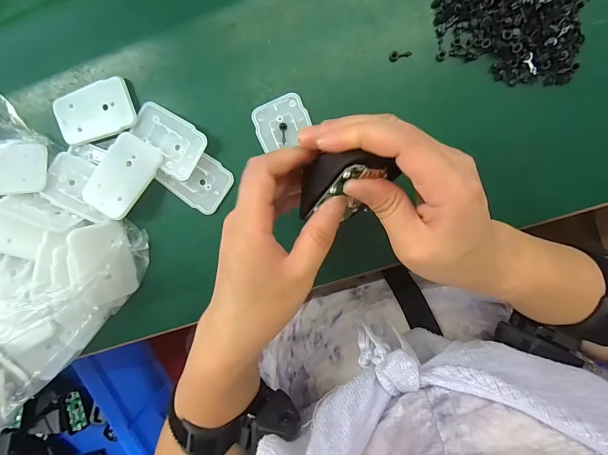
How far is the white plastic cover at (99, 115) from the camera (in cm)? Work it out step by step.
Opposite edges: (58, 125), (131, 99)
Physical size ≈ 6.5 cm
Size in the image = sqrt((131 - 58)^2 + (125 - 99)^2) = 77 px
Focal length ≈ 340 px
Distance from the camera = focal length * physical size / size in the image = 340 * 6.5 / 77 = 28.7 cm
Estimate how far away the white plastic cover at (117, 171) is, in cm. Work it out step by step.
Opposite edges: (145, 141), (99, 211)
Physical size ≈ 7.0 cm
Size in the image = sqrt((145 - 99)^2 + (211 - 141)^2) = 84 px
Distance from the camera = focal length * physical size / size in the image = 340 * 7.0 / 84 = 28.3 cm
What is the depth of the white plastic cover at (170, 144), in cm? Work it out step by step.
Opposite edges: (136, 122), (199, 159)
Physical size ≈ 6.2 cm
Size in the image = sqrt((199 - 136)^2 + (159 - 122)^2) = 73 px
Distance from the camera = focal length * physical size / size in the image = 340 * 6.2 / 73 = 28.9 cm
